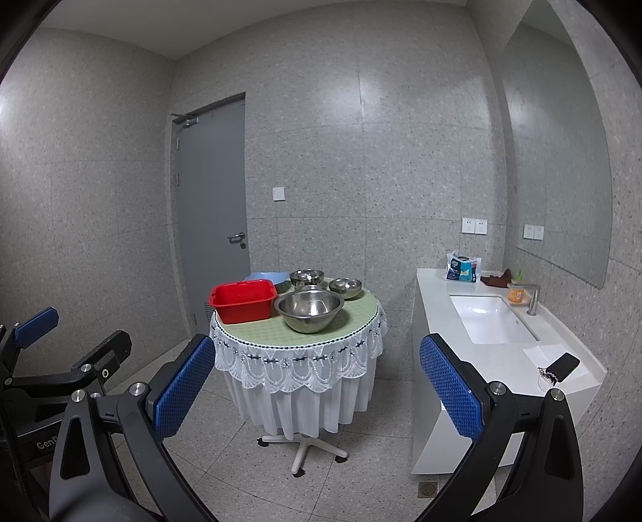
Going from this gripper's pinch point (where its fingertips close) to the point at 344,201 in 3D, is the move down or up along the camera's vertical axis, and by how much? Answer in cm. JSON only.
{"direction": "up", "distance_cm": 42.3}

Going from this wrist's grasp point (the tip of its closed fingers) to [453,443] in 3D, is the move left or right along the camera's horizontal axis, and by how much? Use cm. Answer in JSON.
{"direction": "right", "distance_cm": 37.2}

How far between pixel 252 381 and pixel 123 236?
1.770 metres

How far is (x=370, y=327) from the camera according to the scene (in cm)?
74.4

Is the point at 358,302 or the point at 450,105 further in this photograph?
the point at 450,105

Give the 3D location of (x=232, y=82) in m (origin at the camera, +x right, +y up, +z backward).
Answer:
(-0.654, 1.456, -1.532)

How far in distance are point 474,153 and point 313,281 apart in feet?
4.053

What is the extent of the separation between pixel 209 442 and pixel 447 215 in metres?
1.954

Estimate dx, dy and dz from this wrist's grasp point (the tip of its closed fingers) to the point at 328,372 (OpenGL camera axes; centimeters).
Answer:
(3.9, -26.0, -50.5)

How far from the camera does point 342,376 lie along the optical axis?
26.93 inches

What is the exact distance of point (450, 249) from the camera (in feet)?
4.462

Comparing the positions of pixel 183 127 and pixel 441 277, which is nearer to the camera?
pixel 441 277

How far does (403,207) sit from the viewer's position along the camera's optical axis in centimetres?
139.9

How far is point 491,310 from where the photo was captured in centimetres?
103.2

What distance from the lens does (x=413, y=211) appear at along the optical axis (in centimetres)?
138.5

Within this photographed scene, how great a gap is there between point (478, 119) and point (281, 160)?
52.57 inches

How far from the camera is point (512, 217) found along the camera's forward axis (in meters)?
1.106

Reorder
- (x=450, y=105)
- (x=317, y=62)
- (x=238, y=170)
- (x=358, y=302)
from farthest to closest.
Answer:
(x=238, y=170) > (x=317, y=62) > (x=450, y=105) > (x=358, y=302)

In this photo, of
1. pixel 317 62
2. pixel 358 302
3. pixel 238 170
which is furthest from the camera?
pixel 238 170

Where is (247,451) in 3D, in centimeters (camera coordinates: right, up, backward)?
(-36.9, -104.4, -105.3)

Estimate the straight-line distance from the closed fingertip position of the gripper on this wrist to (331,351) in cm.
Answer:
55.4

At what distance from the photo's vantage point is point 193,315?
2.300 m

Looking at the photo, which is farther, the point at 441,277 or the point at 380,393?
the point at 380,393

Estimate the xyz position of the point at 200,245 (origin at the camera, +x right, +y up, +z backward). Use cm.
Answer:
(-100.5, 16.5, -204.9)

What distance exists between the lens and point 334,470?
37.09 inches

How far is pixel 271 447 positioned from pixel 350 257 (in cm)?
125.4

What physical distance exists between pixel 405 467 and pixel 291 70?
100.62 inches
